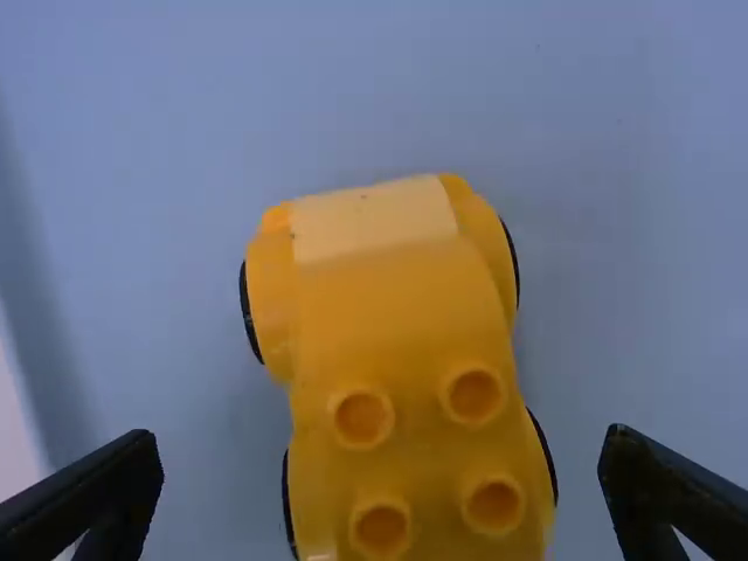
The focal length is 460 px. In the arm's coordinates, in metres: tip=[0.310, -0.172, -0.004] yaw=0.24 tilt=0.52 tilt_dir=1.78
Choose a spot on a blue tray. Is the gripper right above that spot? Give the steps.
Blue tray: at (620, 118)
Spot straight below the gripper: (378, 453)
Offset right in the image ≈ 0.073 m
Offset up in the image ≈ 0.086 m
Image right, in the arm's axes = (cos(yaw), sin(yaw)) = (cos(0.24), sin(0.24)) = (0.971, 0.238)
Image up, in the arm's axes = (-sin(yaw), cos(yaw)) = (-0.238, 0.971)
Move = offset right × image right + offset up × image up = 0.073 × (0.971, 0.238) + 0.086 × (-0.238, 0.971) = (0.050, 0.101) m
New position = tip + move = (0.310, -0.172) + (0.050, 0.101) = (0.360, -0.071) m
Distance to move = √(0.050² + 0.101²) = 0.113 m
Lined up (within 0.02 m)? 0.113 ≥ 0.02, so no
